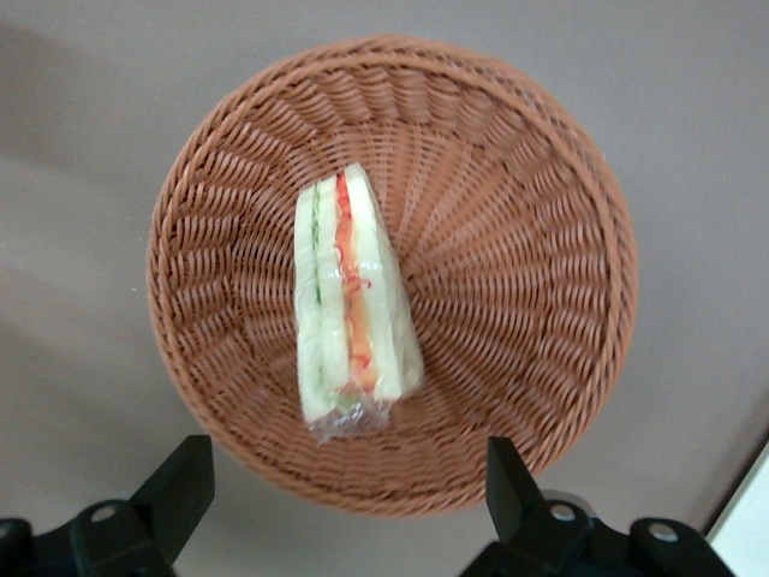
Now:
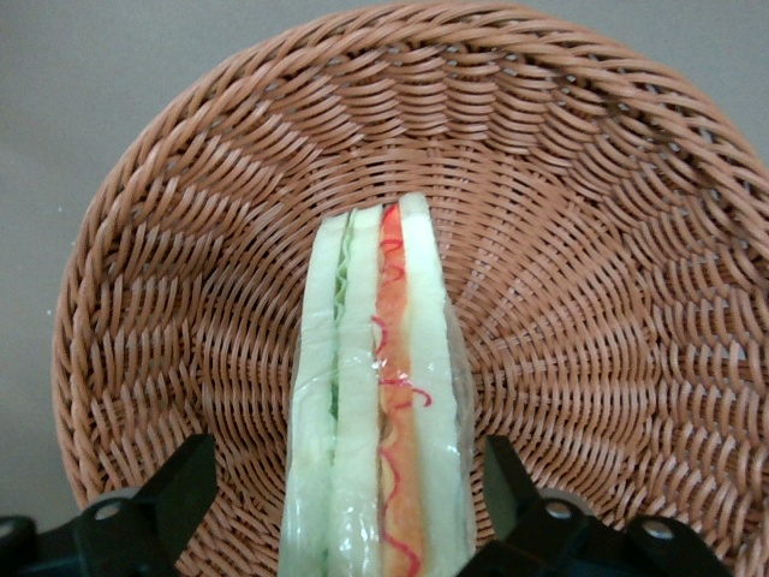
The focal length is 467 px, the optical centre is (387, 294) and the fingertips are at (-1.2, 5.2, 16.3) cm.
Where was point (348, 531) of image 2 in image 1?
[332, 356]
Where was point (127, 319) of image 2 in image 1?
[189, 279]
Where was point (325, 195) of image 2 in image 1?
[299, 175]
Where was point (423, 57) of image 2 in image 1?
[337, 76]
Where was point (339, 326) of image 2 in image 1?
[316, 254]
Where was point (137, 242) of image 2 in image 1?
[186, 228]
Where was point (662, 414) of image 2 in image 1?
[555, 284]
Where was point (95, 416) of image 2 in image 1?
[182, 343]
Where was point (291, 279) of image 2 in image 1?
[288, 235]
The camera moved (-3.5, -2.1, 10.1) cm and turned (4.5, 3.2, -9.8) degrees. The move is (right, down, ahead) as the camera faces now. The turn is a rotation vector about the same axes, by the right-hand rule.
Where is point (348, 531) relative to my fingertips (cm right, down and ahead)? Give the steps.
In image 1: (332, 356)
Lens distortion: small
Without the rotation = (332, 356) rotated by (-4.5, -3.2, 9.8) degrees = (291, 382)
Disparity in y = 382 − 531 = -149 px
Pixels from centre = 382 − 294 = 88 px
Depth = (focal length × move down − pixels from centre × move ahead) / disparity = (467 × (-2.1) − 88 × 10.1) / (-149) = (-980.7 − 888.8) / (-149) = -1869.5 / (-149) = 12.5 cm
Right of the camera = (x − centre x) × depth / focal length = (348 − 387) × 12.5 / 467 = -1.0 cm
Down from the camera = (y − centre y) × depth / focal length = (531 − 294) × 12.5 / 467 = 6.3 cm
From the fingertips = (right, down, depth) − fingertips = (-1.0, 6.3, 12.5) − (-1.2, 5.2, 16.3) = (0.2, 1.1, -3.8) cm
If I closed now, would that point be between the fingertips? maybe
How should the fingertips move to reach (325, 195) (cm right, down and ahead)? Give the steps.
In image 1: (299, 175)
Lens distortion: small
Without the rotation = (299, 175) rotated by (-4.5, -3.2, 9.8) degrees = (292, 197)
Disparity in x = 292 − 325 = -33 px
Pixels from centre = 292 − 387 = -95 px
Depth = (focal length × move right − pixels from centre × move ahead) / disparity = (467 × (-3.5) − (-95) × 10.1) / (-33) = (-1634.5 − (-959.5)) / (-33) = -675 / (-33) = 20.5 cm
Right of the camera = (x − centre x) × depth / focal length = (325 − 387) × 20.5 / 467 = -2.7 cm
Down from the camera = (y − centre y) × depth / focal length = (195 − 294) × 20.5 / 467 = -4.3 cm
From the fingertips = (right, down, depth) − fingertips = (-2.7, -4.3, 20.5) − (-1.2, 5.2, 16.3) = (-1.5, -9.5, 4.2) cm
If I closed now, would that point be between the fingertips? no
